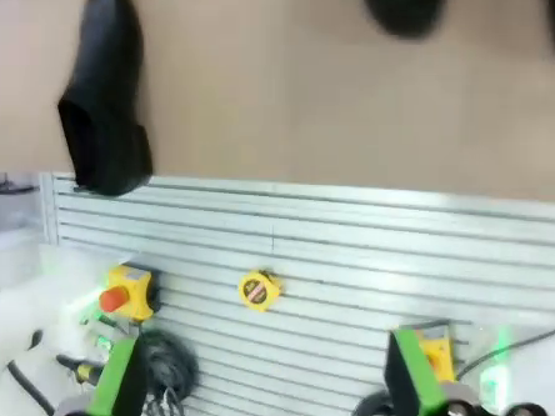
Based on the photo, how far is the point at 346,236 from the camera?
0.613 metres

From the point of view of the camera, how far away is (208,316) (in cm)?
74.0

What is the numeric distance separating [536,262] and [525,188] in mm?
184

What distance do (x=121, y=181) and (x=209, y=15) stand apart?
0.212 meters

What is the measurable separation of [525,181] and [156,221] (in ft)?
1.847

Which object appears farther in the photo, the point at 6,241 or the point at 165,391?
the point at 6,241

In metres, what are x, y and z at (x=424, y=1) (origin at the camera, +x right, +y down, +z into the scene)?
(0.116, -0.161, 0.318)

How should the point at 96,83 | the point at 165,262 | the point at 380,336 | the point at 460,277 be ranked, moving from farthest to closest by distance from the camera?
the point at 165,262 > the point at 380,336 > the point at 460,277 > the point at 96,83

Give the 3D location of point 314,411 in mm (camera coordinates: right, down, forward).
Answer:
(63, 336, 699)

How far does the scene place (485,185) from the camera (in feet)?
1.314

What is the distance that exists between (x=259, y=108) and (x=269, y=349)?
40.6cm

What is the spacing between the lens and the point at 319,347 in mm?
669

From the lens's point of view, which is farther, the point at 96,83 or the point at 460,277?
the point at 460,277

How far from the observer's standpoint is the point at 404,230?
57.8 cm

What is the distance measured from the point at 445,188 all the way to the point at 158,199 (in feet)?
1.553

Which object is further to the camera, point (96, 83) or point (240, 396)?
point (240, 396)

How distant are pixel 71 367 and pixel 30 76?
65.1 centimetres

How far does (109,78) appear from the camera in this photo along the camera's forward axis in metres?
0.465

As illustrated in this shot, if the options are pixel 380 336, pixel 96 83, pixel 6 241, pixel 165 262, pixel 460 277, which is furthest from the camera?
pixel 6 241

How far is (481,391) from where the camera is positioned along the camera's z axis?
1.756 ft

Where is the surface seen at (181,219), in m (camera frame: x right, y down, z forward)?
(-0.153, 0.018, 0.717)

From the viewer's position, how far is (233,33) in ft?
1.525

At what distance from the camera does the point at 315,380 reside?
2.243ft
